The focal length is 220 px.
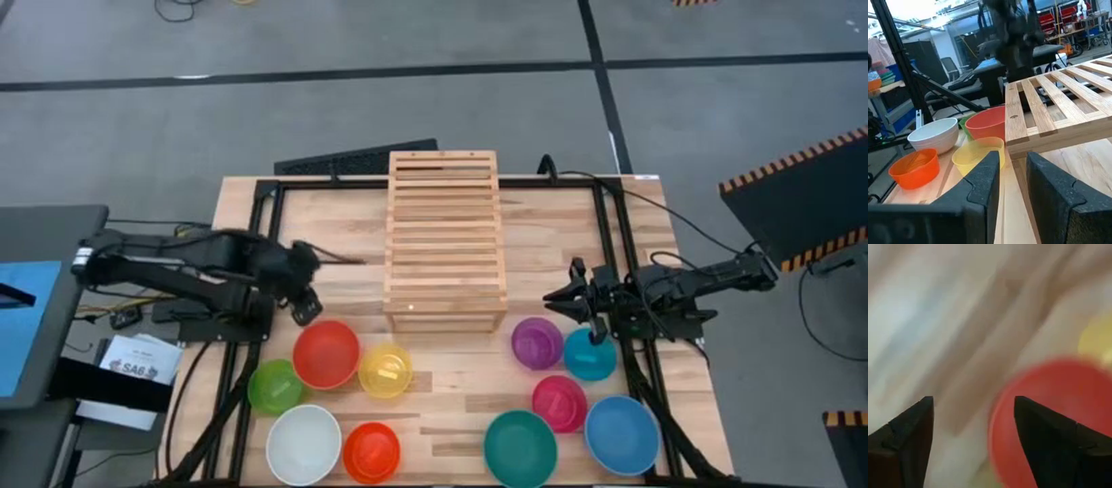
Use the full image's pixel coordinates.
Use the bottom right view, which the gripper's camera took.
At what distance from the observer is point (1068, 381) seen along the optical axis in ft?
0.88

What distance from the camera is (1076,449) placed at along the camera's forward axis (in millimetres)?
65

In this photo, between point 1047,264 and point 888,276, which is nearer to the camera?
point 888,276

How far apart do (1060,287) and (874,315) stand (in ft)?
0.69

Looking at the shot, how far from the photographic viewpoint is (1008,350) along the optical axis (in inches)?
10.14

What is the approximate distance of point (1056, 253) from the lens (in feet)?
0.87

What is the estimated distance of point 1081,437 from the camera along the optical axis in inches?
2.72

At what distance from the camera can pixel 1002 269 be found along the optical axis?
248 mm

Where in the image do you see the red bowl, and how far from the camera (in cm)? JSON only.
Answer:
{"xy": [1068, 390], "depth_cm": 27.0}

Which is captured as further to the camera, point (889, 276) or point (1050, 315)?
point (1050, 315)

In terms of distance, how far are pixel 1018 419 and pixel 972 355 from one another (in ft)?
0.50

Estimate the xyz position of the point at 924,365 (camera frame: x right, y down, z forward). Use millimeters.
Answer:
(-72, 0, 233)

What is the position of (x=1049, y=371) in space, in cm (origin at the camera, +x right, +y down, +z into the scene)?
(6.5, 0.6, 26.1)

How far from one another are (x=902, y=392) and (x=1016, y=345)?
0.14 meters

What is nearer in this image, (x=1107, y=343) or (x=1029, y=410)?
(x=1029, y=410)

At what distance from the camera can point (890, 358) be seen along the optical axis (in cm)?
22.1

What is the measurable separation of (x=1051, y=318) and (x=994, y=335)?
0.238 feet

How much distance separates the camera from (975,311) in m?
0.24
